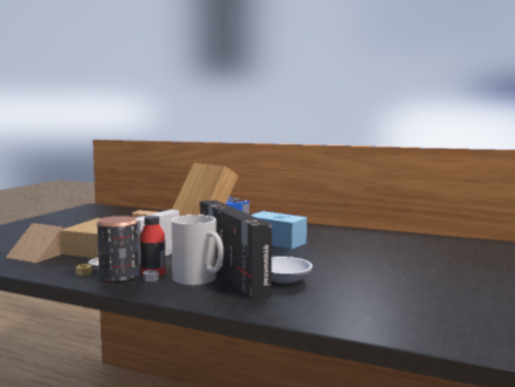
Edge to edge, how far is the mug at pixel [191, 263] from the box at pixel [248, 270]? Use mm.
11
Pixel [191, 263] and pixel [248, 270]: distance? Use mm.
116
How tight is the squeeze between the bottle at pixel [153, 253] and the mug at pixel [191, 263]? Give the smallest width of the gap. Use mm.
22
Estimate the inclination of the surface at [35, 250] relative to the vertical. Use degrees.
53
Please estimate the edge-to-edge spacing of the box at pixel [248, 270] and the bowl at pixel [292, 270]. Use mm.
10
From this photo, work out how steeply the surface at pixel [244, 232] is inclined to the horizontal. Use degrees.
90
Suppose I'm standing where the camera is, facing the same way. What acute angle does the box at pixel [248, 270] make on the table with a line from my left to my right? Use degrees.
64
